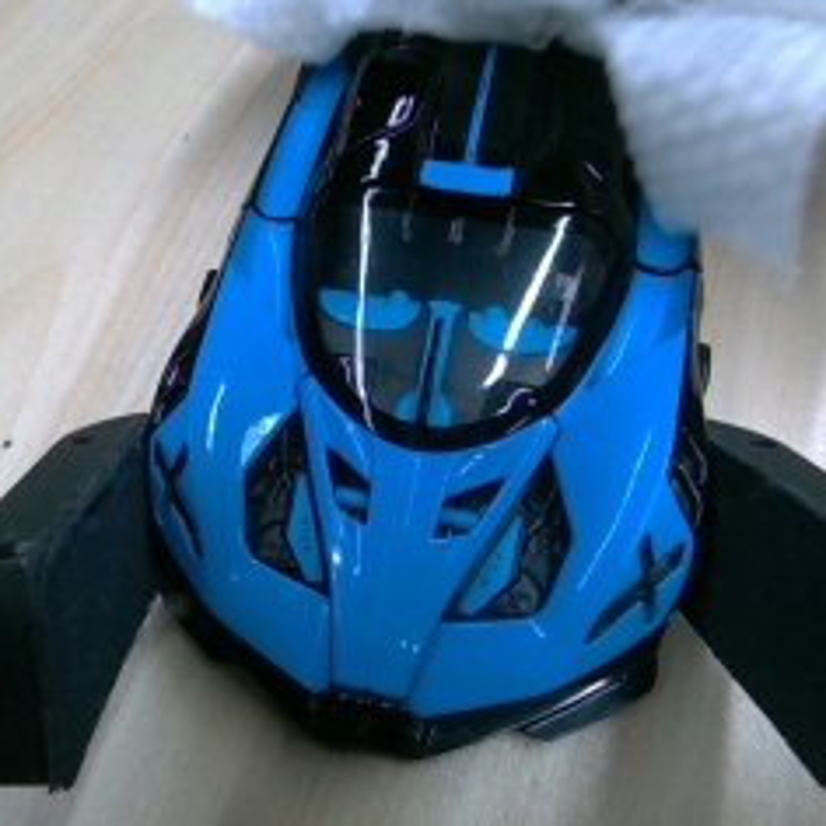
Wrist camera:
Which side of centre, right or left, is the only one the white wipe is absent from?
Left.
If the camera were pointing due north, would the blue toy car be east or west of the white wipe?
West.
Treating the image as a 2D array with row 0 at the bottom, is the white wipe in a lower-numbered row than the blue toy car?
No.
